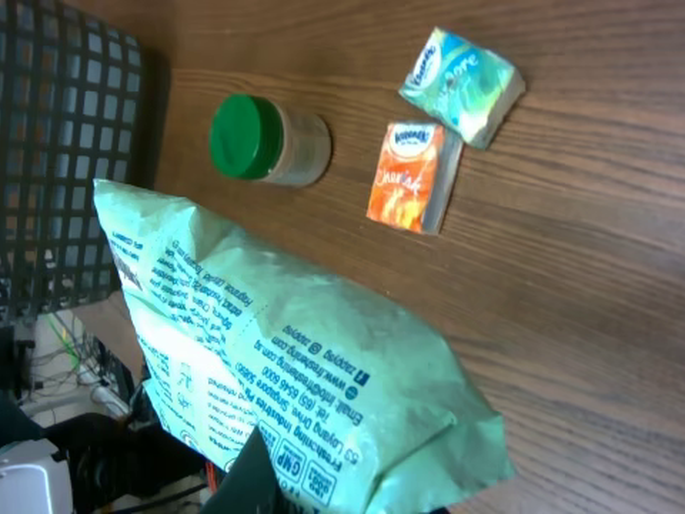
Input: Give me the range from the camera to the spot at pixel <186, 123>. A rough figure will do.
Output: About 56 cm.
Input: how far away is the spot at pixel <658, 37> from the camera in this shot
A rough figure will do.
Output: The depth is 26 cm.
Input: Need depth of the spot at pixel <471, 199> from the camera. A rough figure will do.
Output: The depth is 33 cm.
Input: What's the z-distance of the spot at pixel <477, 339> from the camera? A rough figure will do.
Output: Estimated at 33 cm.
Input: The spot at pixel <49, 72> is further than the spot at pixel <458, 123> by how much? A rough figure will do.
Output: My estimate is 17 cm.
